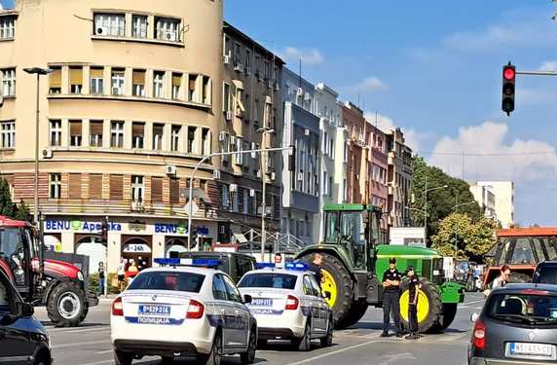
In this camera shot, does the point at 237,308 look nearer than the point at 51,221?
Yes

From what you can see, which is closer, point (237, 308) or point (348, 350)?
point (237, 308)

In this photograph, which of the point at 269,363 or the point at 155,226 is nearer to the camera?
the point at 269,363

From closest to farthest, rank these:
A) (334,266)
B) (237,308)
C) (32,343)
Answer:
(32,343) < (237,308) < (334,266)

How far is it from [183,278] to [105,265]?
49.7 metres

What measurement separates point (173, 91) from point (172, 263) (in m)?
41.1

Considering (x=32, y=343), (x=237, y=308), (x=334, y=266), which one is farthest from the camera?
(x=334, y=266)

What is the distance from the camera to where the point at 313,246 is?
3510 cm

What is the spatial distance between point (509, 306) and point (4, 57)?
2365 inches

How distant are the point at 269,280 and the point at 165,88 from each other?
1833 inches

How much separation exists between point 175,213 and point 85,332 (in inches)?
1535

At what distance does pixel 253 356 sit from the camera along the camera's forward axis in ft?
74.0

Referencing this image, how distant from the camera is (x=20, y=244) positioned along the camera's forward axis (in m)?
33.8

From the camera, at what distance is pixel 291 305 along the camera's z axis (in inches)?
1011

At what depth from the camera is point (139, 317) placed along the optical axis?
19661 millimetres

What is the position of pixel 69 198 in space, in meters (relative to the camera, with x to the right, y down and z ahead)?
(-11.46, 0.87, 69.34)

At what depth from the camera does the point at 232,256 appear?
3668cm

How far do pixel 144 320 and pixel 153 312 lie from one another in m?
0.19

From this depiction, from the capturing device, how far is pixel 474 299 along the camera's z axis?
7829 cm

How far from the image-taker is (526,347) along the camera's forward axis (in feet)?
51.0

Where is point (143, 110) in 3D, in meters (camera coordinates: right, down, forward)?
(-7.58, -4.04, 71.06)

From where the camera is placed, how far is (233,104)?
255ft

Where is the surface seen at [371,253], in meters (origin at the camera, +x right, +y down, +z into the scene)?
(2.62, 2.00, 35.19)
